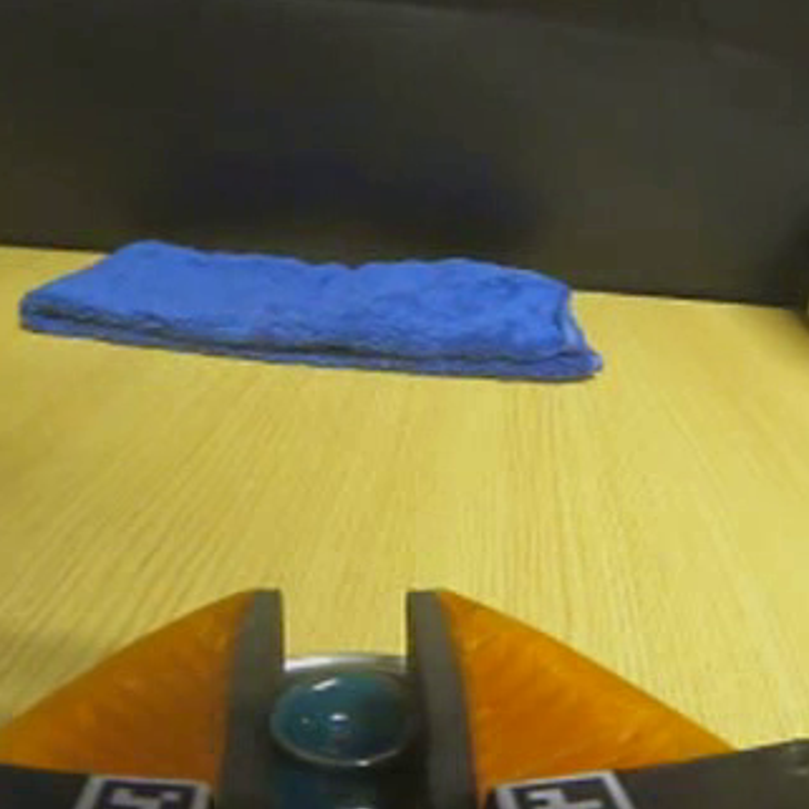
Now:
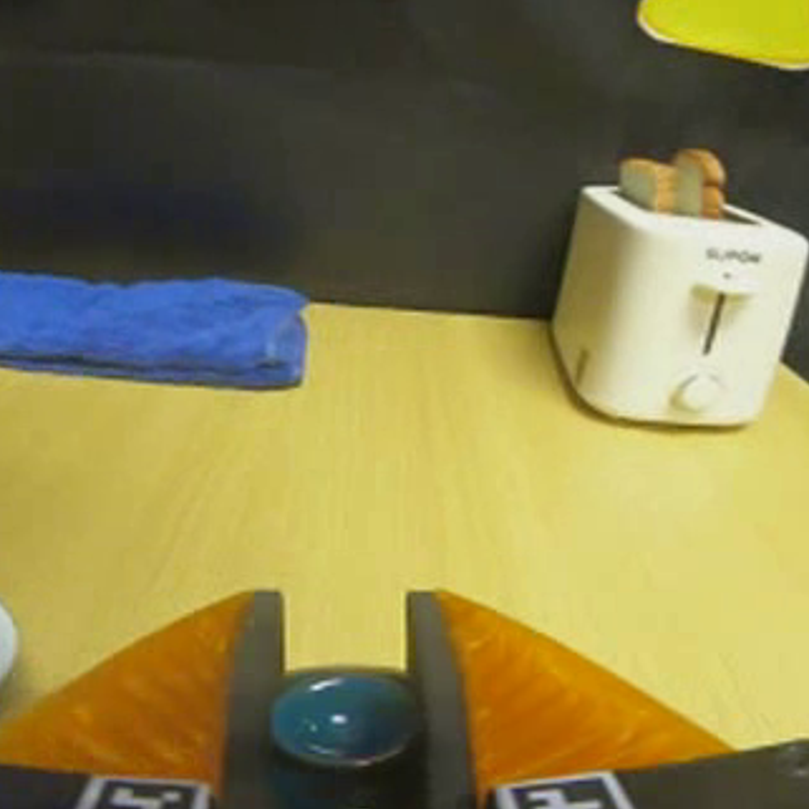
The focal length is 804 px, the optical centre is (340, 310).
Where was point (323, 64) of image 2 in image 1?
[597, 23]
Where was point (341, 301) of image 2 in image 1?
[591, 286]
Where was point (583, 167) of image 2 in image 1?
out of view
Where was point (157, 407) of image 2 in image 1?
[453, 403]
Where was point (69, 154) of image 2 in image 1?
[299, 117]
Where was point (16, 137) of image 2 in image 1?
[236, 96]
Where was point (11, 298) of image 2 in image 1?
[230, 280]
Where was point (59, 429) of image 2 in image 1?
[349, 430]
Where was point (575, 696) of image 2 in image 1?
on the gripper
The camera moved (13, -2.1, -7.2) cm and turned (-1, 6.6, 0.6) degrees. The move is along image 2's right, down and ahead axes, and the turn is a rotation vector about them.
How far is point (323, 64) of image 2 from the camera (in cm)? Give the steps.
Same point in image 1: (597, 23)
Lens distortion: too large to triangulate
Depth ≈ 59.2 cm
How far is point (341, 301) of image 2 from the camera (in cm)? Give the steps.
Same point in image 1: (591, 286)
Lens distortion: too large to triangulate
Depth ≈ 70.0 cm
